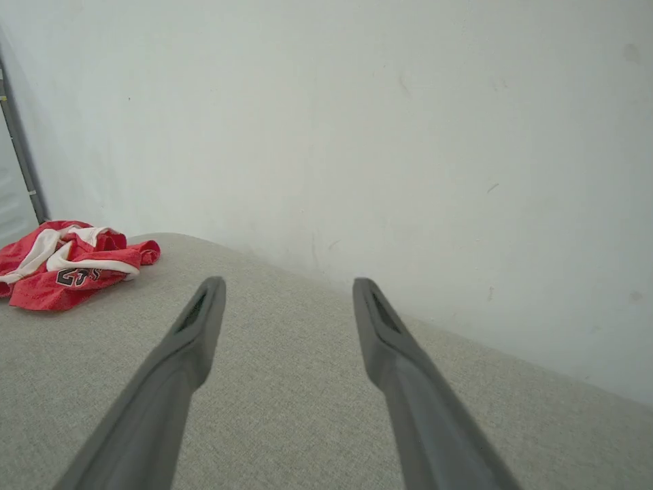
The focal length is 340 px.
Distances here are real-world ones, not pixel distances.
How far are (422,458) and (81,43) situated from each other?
108.0 centimetres

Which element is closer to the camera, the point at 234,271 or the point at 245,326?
the point at 245,326

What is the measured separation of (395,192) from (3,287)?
1.555ft

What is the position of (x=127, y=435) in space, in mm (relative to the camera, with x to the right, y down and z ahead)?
(-37, 35, 55)

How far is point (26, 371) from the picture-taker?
23.0 centimetres

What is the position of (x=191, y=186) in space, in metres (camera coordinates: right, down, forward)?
(-0.294, -0.129, 0.707)

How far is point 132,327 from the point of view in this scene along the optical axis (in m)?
0.287

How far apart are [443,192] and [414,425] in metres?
0.385

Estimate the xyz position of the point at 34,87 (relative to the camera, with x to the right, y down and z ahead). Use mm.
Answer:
(-972, -531, 1025)

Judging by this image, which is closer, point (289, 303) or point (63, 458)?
point (63, 458)

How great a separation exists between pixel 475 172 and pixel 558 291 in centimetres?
15.7

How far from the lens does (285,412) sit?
0.694 feet

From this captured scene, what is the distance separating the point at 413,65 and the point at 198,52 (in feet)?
1.265

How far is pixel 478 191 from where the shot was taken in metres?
0.395

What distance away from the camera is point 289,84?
1.610 ft

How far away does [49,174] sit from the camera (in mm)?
1216

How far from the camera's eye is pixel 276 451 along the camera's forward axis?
0.607 ft

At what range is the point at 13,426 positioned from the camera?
18.6 cm

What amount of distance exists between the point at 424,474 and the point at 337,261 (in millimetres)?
486

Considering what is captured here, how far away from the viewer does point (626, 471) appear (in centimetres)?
19.4

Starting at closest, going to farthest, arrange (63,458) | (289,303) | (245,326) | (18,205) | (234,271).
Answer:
(63,458) → (245,326) → (289,303) → (234,271) → (18,205)

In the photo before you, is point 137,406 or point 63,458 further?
point 63,458

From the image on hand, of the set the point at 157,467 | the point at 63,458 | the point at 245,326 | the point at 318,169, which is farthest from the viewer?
the point at 318,169
